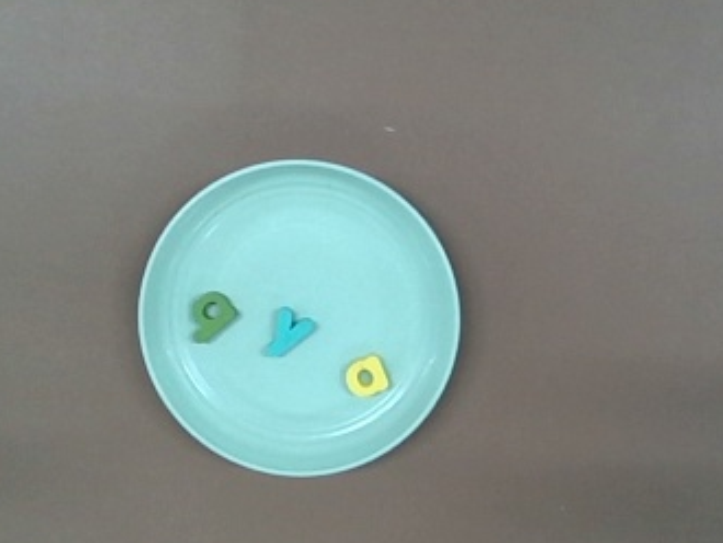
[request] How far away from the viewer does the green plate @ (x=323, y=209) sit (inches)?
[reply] 20.8 in, roughly.
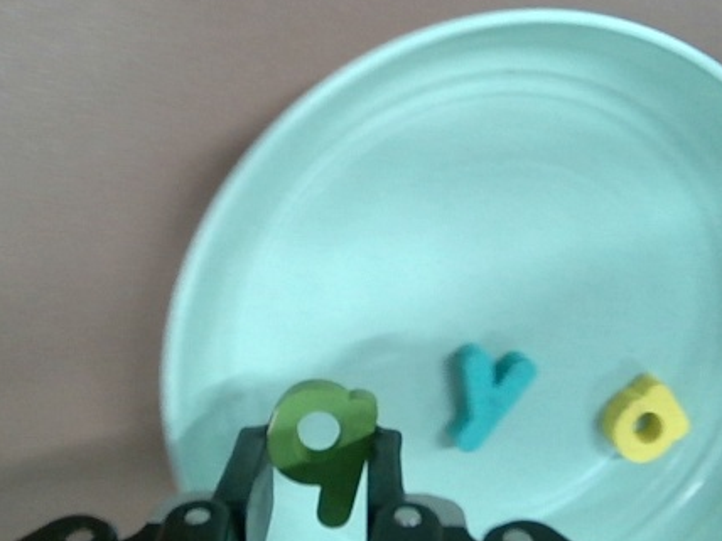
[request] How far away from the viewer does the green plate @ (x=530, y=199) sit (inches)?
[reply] 7.6 in, roughly.
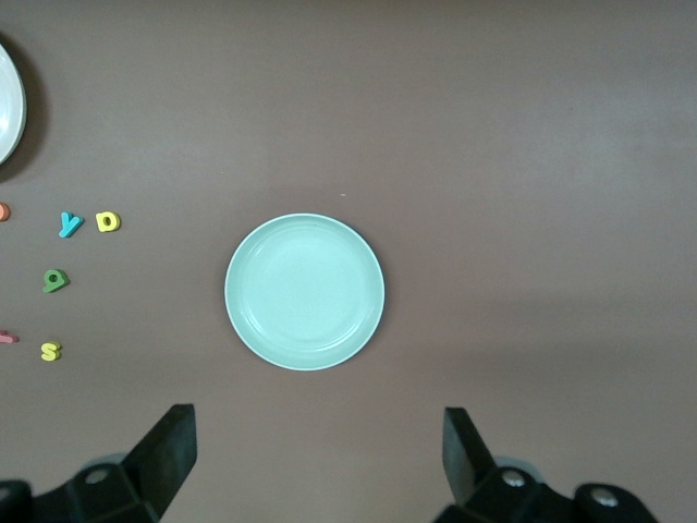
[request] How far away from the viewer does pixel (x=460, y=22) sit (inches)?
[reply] 19.7 in, roughly.
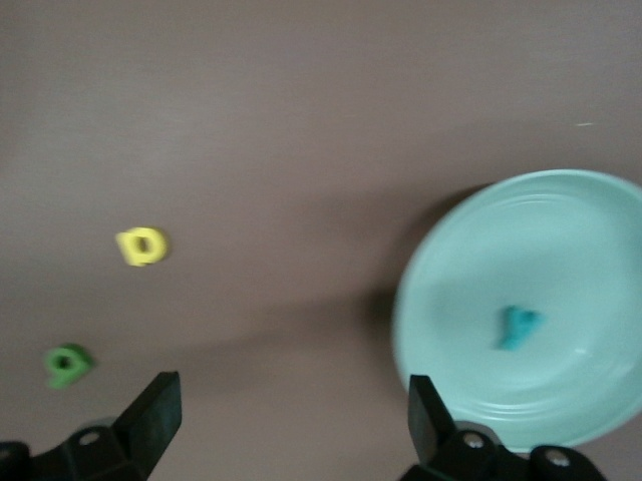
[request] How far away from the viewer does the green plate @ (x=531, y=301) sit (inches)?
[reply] 10.7 in, roughly.
